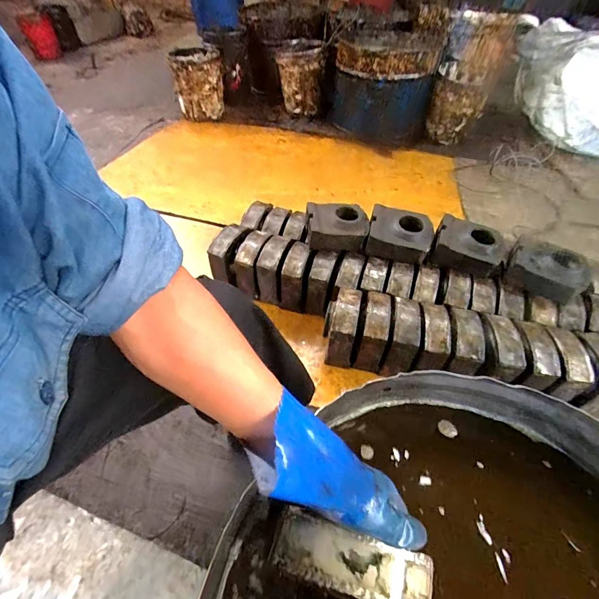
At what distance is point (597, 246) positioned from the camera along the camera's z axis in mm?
1431

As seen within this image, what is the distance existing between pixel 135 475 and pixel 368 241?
86.3 cm

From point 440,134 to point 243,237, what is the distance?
1.666 m

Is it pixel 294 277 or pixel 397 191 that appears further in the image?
pixel 397 191

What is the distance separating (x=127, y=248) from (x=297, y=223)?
0.914 metres

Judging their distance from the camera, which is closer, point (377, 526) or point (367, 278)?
point (377, 526)

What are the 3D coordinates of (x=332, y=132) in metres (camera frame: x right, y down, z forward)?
(0.210, -1.064, 2.166)

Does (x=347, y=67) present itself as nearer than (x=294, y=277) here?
No

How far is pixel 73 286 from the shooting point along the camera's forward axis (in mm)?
259

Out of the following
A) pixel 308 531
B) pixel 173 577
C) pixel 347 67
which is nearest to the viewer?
pixel 308 531

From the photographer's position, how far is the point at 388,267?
1.003 m

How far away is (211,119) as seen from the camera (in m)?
2.327

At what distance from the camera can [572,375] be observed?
795 mm

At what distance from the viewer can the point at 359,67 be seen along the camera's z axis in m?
1.846

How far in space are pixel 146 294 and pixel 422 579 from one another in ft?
1.265

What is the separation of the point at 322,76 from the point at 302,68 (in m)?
0.127

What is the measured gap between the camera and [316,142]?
6.523 feet

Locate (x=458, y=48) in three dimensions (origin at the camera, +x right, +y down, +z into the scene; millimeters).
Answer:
(907, -1426, 1930)

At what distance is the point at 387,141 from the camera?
228.8 cm

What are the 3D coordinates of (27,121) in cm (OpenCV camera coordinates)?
(-16.8, -11.0, 20.9)

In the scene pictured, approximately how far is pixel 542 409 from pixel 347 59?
1.997 m

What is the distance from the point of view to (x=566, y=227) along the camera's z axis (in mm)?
1502

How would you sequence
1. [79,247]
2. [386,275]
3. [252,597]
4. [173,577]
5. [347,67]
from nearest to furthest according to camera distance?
[79,247] < [252,597] < [173,577] < [386,275] < [347,67]
